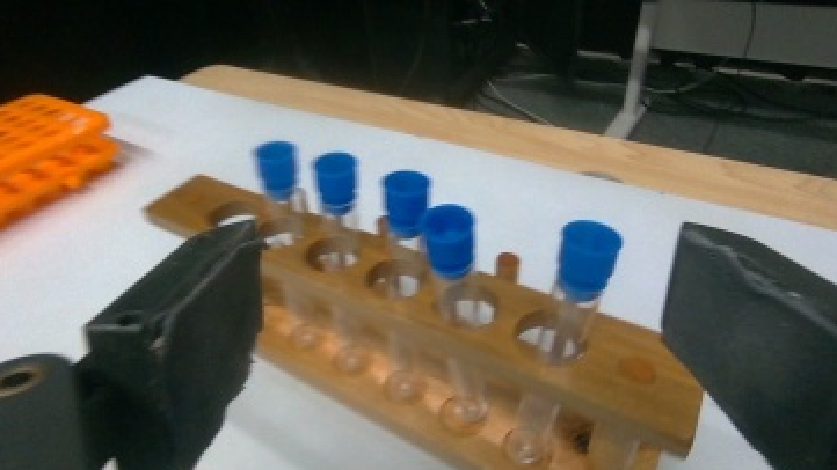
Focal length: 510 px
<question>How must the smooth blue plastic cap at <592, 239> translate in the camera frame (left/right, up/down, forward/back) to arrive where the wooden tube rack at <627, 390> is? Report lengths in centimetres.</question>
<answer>1.1 cm to the right, 4.4 cm down, 0.3 cm forward.</answer>
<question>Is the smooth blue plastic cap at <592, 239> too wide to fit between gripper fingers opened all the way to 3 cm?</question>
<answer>No.</answer>
